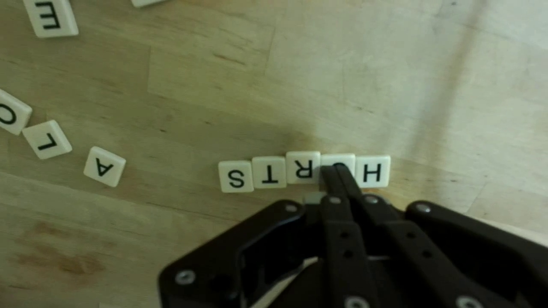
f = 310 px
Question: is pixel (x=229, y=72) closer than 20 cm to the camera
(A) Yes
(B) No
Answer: A

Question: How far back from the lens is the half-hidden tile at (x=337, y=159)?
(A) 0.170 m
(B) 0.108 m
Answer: A

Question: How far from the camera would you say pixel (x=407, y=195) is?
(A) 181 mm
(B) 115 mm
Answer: A

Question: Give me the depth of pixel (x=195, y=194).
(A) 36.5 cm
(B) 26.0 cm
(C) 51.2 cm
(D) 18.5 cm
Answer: D

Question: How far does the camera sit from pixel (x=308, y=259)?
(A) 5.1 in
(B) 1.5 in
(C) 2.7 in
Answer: A

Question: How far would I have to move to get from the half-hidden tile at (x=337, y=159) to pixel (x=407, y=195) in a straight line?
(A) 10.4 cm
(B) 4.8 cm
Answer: B

